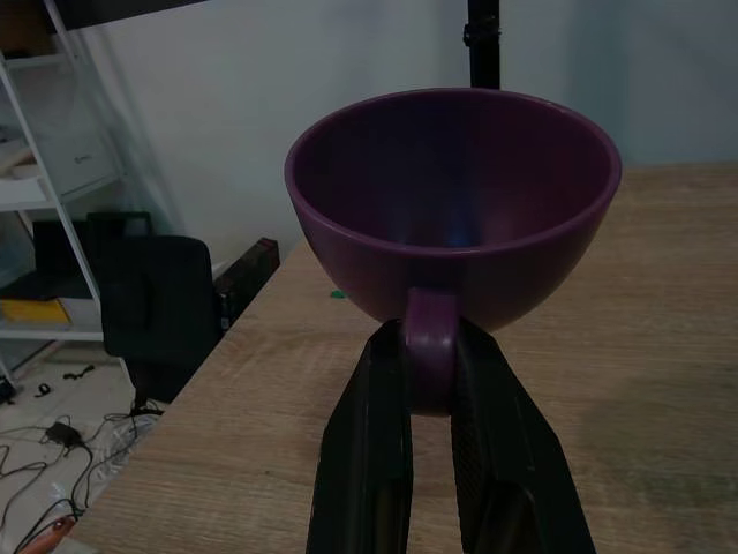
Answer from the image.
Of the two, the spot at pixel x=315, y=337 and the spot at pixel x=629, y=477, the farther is the spot at pixel x=315, y=337.
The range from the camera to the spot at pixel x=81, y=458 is 120.7 cm.
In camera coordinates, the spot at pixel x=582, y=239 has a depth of 10.5 cm.
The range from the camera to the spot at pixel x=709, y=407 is 24.1 cm.
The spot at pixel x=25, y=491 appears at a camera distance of 114.6 cm.
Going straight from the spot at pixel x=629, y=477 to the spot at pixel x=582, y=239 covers 16.5 cm.
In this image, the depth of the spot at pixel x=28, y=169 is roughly 122.1 cm.
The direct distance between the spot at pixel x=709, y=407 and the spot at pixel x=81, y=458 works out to 139.7 cm.
